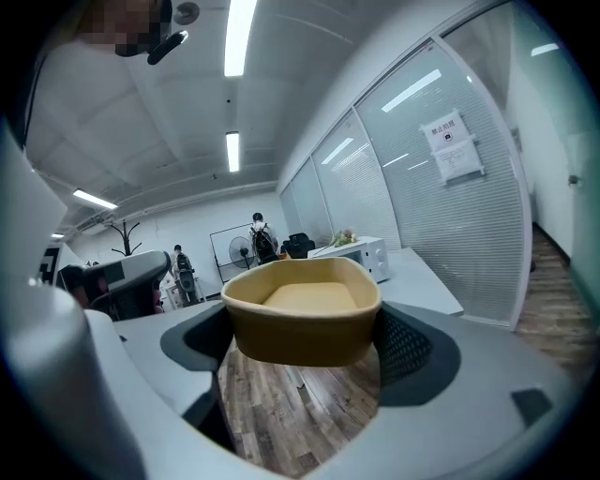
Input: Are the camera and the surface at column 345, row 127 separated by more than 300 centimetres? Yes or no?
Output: No
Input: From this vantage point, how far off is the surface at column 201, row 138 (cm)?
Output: Approximately 248.2 centimetres
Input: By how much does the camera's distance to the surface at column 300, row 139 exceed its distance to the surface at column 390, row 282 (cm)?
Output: Approximately 168.6 centimetres
